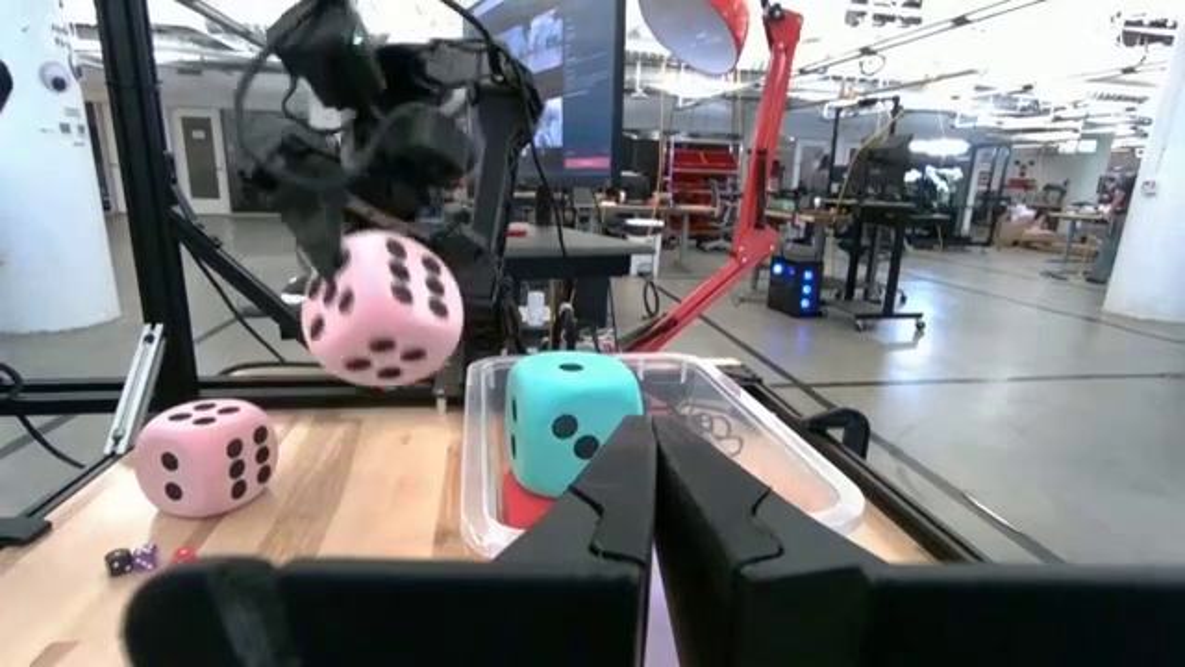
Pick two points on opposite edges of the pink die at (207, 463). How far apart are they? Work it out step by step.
Real span ≈ 9.8 cm
Edge pixels: (207, 401), (207, 515)
Apparent span = 515 − 401 = 114 px
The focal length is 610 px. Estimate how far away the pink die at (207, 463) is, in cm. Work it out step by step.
Depth = focal length × real span / apparent span = 610 × 9.8 / 114 = 52.4 cm
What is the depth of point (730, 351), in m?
3.86
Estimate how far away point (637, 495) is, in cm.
7.4
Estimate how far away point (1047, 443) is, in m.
2.72
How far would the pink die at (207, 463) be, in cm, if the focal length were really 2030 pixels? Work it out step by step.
Depth = focal length × real span / apparent span = 2030 × 9.8 / 114 = 174.5 cm
